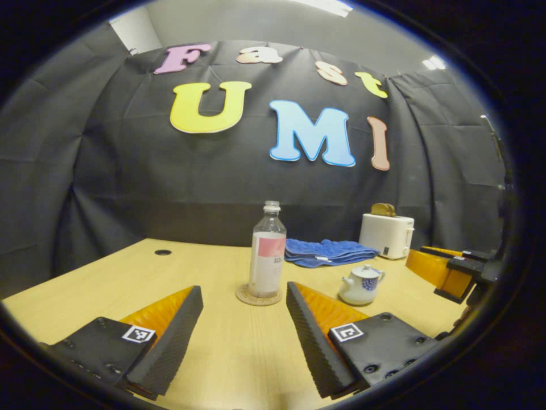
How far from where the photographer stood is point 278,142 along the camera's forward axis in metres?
0.669

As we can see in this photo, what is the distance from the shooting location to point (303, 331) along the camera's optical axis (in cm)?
8.9

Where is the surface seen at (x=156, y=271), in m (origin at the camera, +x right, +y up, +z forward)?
(-0.285, -0.193, 0.360)

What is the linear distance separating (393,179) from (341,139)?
1.292 ft

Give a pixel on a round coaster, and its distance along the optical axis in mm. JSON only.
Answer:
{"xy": [258, 296], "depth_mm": 311}

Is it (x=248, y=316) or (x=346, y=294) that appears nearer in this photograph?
(x=248, y=316)

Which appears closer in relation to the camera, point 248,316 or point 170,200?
point 248,316

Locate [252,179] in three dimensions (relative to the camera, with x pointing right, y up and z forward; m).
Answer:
(-0.072, 0.108, 0.657)

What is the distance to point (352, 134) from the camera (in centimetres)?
75.5

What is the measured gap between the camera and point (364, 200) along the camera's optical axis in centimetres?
76.8

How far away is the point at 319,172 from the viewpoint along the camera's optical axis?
0.711 metres

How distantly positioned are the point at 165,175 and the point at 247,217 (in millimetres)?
363

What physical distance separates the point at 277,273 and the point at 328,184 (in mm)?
519

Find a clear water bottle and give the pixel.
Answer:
(268, 256)

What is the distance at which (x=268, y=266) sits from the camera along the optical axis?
11.96 inches

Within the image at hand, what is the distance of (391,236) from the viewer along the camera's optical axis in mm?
575

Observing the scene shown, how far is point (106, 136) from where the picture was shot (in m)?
0.501

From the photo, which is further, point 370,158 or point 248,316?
point 370,158

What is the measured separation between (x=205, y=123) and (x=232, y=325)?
721mm

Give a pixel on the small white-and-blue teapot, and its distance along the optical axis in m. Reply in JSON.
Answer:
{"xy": [361, 283], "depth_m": 0.283}
